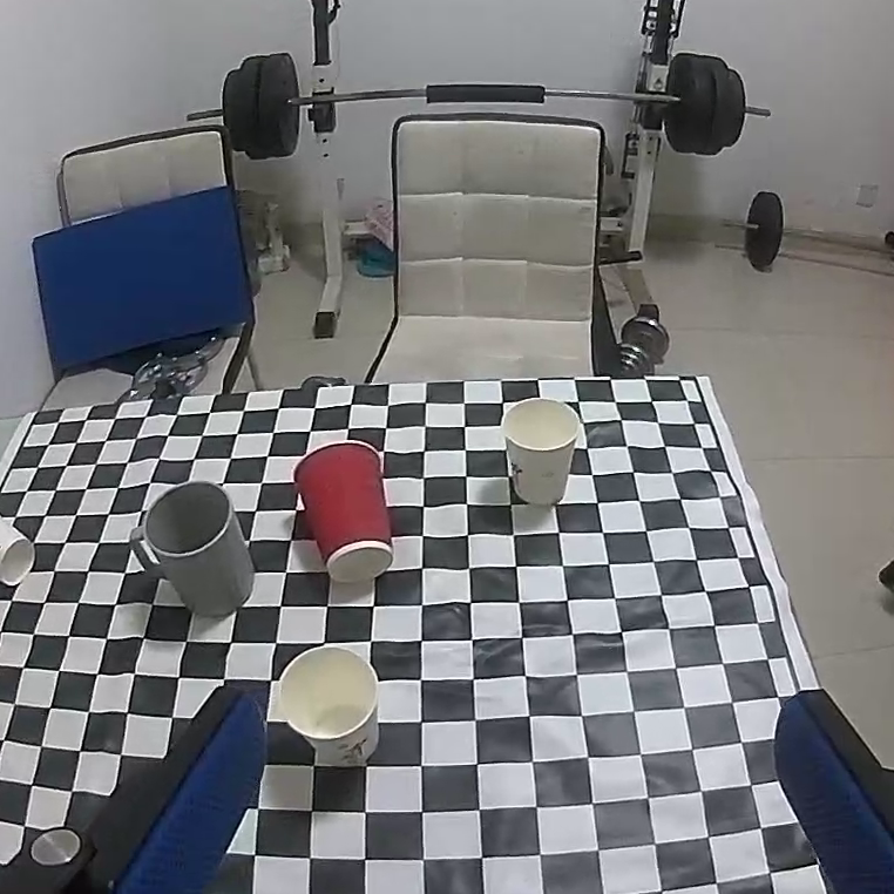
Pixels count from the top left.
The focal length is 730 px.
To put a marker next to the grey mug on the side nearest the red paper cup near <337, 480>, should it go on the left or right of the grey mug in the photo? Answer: right
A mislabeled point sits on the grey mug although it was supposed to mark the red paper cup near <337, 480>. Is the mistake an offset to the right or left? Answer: left
